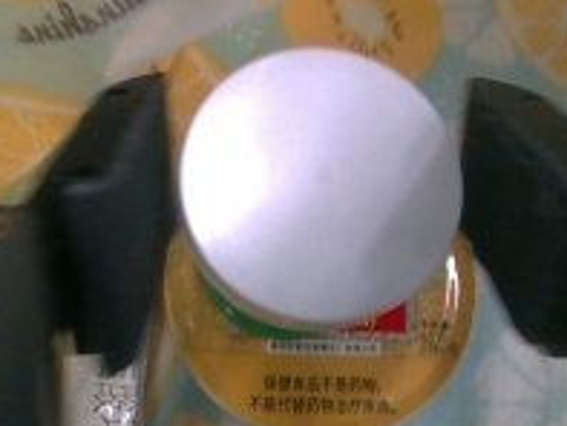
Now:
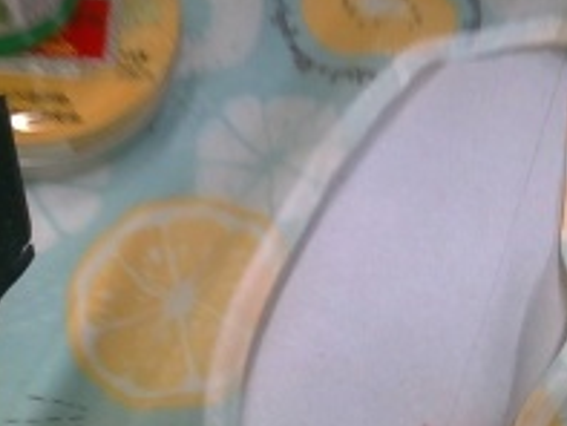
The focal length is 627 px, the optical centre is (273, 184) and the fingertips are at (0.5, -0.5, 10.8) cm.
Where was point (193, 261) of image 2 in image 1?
out of view
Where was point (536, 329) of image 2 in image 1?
out of view
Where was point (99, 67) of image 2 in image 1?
[401, 341]
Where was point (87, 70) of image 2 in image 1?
[390, 345]
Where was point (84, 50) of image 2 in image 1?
[388, 328]
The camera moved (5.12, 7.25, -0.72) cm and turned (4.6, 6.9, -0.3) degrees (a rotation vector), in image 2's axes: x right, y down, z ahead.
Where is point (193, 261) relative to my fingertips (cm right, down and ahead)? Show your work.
Match in image 1: out of view, so can't triangulate
Depth by eye ≈ 15.1 cm
Right of the camera = (x − centre x) × depth / focal length = (193 − 273) × 15.1 / 627 = -1.9 cm
Down from the camera = (y − centre y) × depth / focal length = (261 − 184) × 15.1 / 627 = 1.9 cm
From the fingertips = (right, down, depth) − fingertips = (-1.9, 1.9, 15.1) − (0.5, -0.5, 10.8) = (-2.4, 2.4, 4.3) cm
Is that point where the fingertips would close? no
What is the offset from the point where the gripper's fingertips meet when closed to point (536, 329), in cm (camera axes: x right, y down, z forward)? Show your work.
Match in image 1: out of view, so can't triangulate
Depth by eye ≈ 16.1 cm
Right of the camera = (x − centre x) × depth / focal length = (536 − 273) × 16.1 / 627 = 6.8 cm
Down from the camera = (y − centre y) × depth / focal length = (329 − 184) × 16.1 / 627 = 3.7 cm
From the fingertips = (right, down, depth) − fingertips = (6.8, 3.7, 16.1) − (0.5, -0.5, 10.8) = (6.3, 4.2, 5.3) cm
Is that point where the fingertips would close? no
